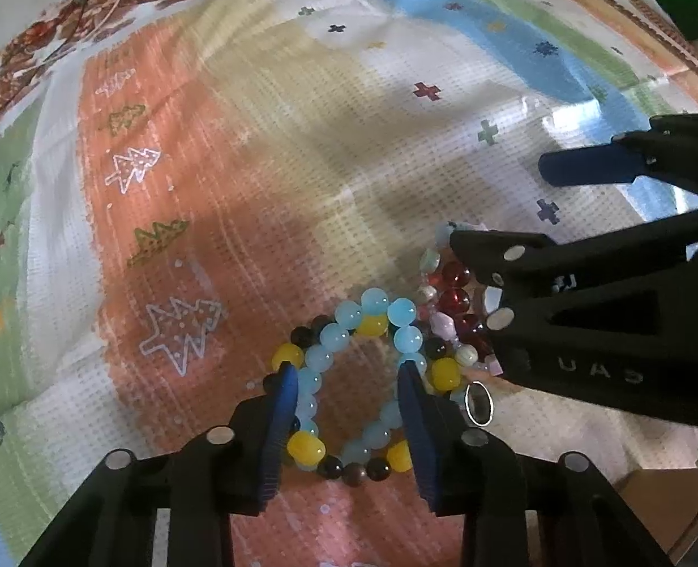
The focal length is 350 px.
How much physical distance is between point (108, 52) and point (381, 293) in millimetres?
428

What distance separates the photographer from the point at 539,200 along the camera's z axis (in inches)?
6.64

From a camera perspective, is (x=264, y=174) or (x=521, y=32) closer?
(x=264, y=174)

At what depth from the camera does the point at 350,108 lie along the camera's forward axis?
7.73 inches

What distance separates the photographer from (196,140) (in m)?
0.198

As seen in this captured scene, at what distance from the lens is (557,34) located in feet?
0.836

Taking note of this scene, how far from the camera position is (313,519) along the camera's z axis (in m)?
0.119

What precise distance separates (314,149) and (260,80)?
0.300 feet

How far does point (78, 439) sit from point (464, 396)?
7.27 inches

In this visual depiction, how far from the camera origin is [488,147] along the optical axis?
0.584 ft

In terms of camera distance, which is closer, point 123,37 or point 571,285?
point 571,285

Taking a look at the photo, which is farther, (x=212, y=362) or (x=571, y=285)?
(x=212, y=362)

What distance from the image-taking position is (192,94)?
0.217 meters

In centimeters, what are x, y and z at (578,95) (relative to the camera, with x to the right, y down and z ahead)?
(17.7, -14.6, 19.7)

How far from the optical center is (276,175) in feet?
0.584

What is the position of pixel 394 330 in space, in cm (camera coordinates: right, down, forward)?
(1.9, 2.0, 14.4)

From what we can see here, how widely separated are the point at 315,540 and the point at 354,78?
262mm
